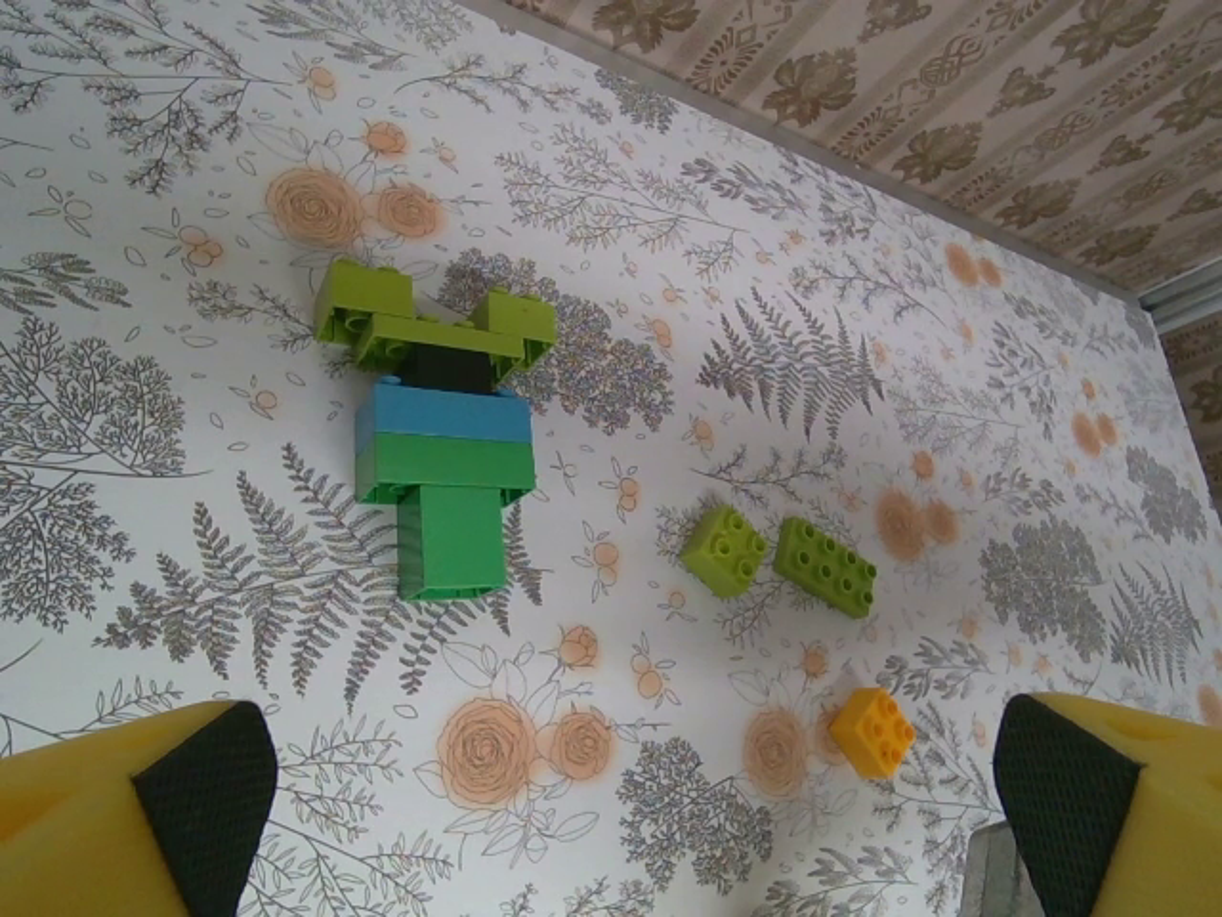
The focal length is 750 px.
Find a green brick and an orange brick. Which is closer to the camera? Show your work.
Green brick: at (451, 549), depth ≈ 27.2 cm
Orange brick: at (871, 730), depth ≈ 36.4 cm
Comparison: 27.2 < 36.4
Closer to the camera: green brick
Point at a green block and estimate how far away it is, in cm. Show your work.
Position in the image: (722, 553)
Edges: (697, 525), (753, 580)
Apparent size = √((753 - 697)² + (580 - 525)²) = 78 px
Actual size ≈ 3.7 cm
Depth = focal length × actual size / apparent size = 750 × 3.7 / 78 = 35.6 cm
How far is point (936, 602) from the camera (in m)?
0.454
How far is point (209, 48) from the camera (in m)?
0.318
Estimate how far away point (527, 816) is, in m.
0.287
